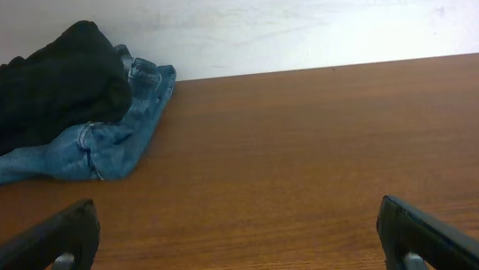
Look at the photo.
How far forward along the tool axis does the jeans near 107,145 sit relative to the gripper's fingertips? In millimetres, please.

225 mm.

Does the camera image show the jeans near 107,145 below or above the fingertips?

Above.

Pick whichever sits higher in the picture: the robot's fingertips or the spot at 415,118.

The spot at 415,118.

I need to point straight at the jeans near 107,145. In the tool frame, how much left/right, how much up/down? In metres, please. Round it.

Left by 0.16 m / down by 0.12 m.

